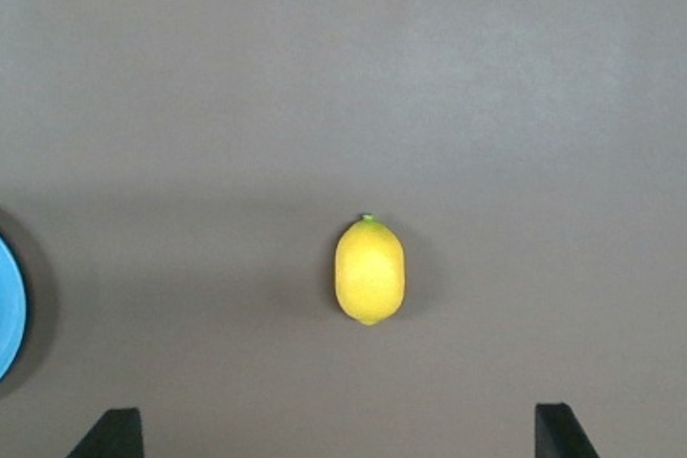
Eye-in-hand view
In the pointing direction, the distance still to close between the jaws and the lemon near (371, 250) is 0.384 m.
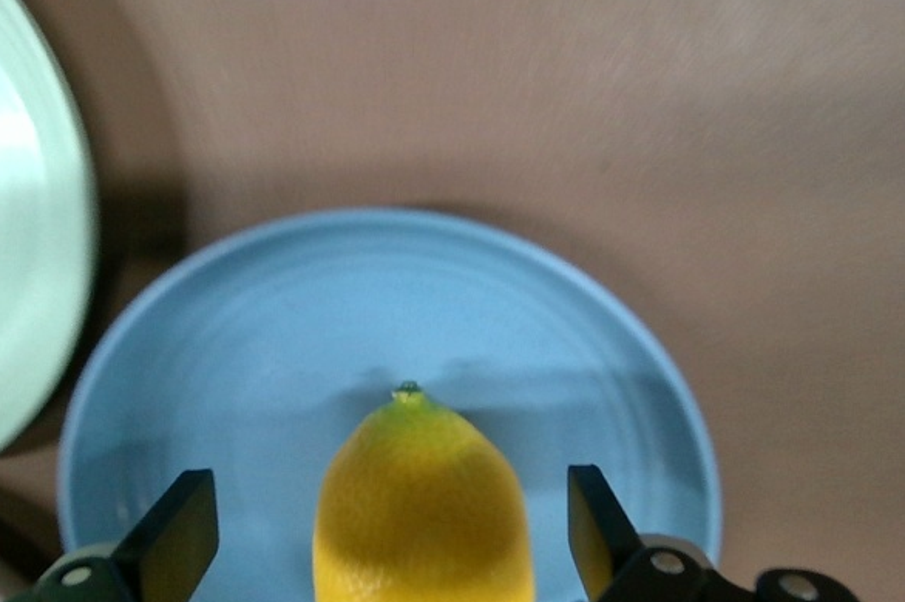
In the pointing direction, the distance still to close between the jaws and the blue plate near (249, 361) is 0.030 m.
